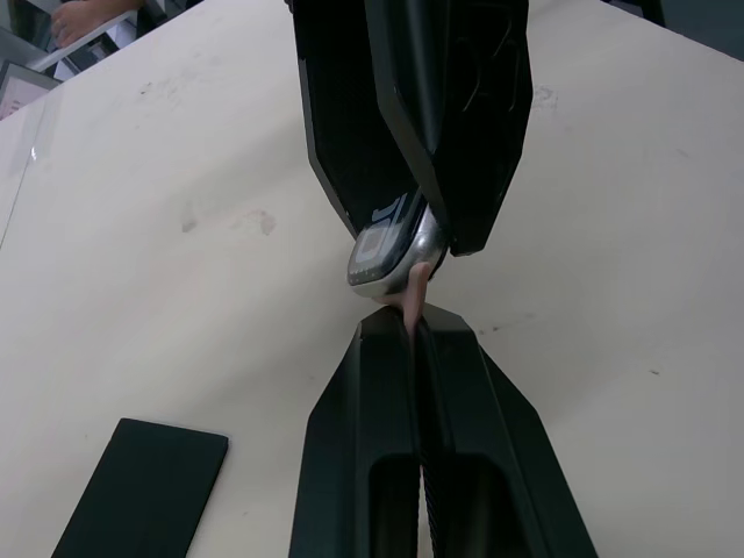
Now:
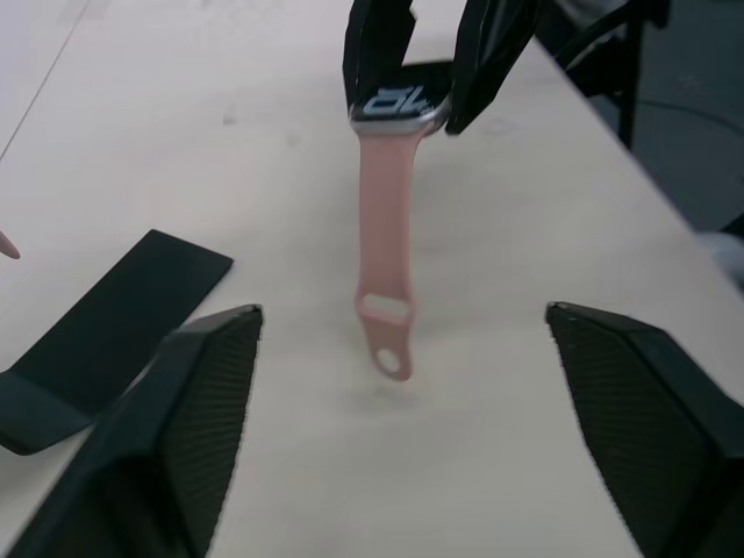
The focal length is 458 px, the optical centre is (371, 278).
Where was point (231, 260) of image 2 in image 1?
[226, 439]
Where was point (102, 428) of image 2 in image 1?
on the gripper
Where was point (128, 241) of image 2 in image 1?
[103, 437]
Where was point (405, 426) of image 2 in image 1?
out of view
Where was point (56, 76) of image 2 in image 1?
[11, 236]
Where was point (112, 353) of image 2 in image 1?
out of view
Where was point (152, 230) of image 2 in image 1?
[123, 419]
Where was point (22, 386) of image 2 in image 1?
out of view
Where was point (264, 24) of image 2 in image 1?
[207, 93]
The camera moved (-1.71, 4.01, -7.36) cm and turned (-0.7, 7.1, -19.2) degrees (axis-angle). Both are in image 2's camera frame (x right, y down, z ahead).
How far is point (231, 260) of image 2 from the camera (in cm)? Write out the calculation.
Same point in image 1: (226, 439)
Lens distortion: small
With the camera's turn undone = (226, 439) rotated by (0.7, -7.1, 19.2) degrees = (115, 372)
Shift in x = 115 - 231 = -116 px
Pixels from centre = 115 - 371 = -256 px
Depth = (focal length * move right - pixels from centre * move ahead) / shift = (458 * (-1.71) - (-256) * (-7.36)) / (-116) = (-783.18 - 1884.16) / (-116) = -2667.34 / (-116) = 23.0 cm
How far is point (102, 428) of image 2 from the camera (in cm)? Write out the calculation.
Same point in image 1: it moves with the camera, so can't triangulate
Estimated depth: about 5.9 cm
